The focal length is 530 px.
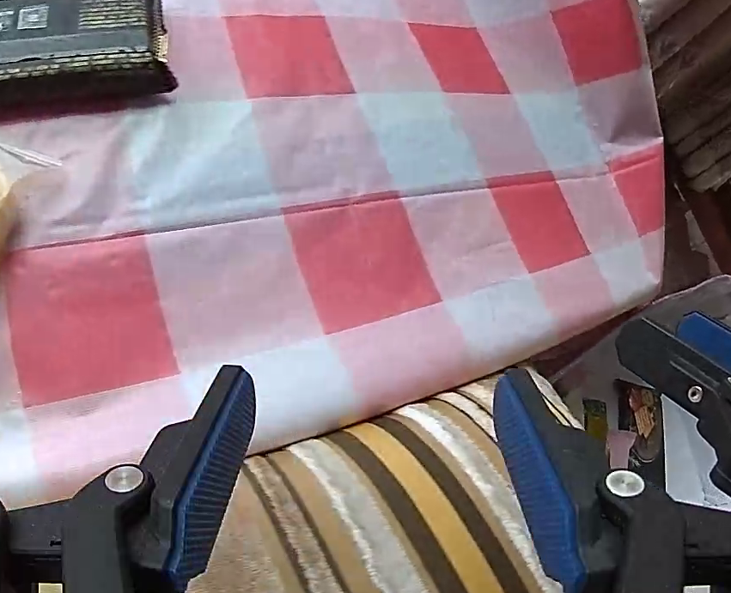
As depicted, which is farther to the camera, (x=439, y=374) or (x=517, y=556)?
(x=439, y=374)

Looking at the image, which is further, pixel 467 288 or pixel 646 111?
pixel 646 111

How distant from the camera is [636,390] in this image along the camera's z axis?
0.448m

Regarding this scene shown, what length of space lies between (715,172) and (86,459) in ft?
5.881

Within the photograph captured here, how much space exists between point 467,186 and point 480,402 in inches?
4.36

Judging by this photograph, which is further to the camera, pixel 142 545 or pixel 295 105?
pixel 295 105

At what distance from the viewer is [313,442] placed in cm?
17.7

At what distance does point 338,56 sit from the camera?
0.823 feet

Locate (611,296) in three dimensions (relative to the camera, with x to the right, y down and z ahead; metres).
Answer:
(0.138, 0.002, 0.276)

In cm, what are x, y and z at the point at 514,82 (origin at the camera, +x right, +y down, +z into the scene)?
(9.5, -13.3, 30.5)

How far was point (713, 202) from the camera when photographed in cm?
157.2

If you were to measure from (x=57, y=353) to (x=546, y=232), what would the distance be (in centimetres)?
23.7

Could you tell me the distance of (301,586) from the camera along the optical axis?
12.1 centimetres

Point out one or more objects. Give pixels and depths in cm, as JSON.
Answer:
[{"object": "striped plush cushion", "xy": [381, 576], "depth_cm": 12.7}, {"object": "red-and-white checked plastic tablecloth", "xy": [295, 130], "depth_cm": 22.5}]

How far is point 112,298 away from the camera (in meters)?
0.169

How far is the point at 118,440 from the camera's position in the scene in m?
0.154

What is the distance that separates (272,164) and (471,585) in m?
0.173

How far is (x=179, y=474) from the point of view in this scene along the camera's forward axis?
0.081m
